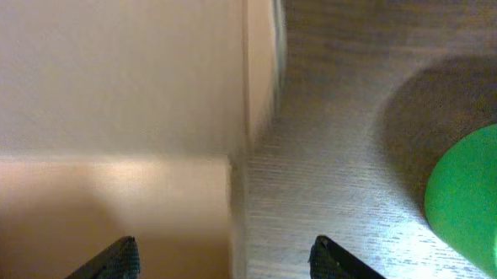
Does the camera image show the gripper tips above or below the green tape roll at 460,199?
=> Below.
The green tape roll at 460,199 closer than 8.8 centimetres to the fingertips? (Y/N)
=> N.
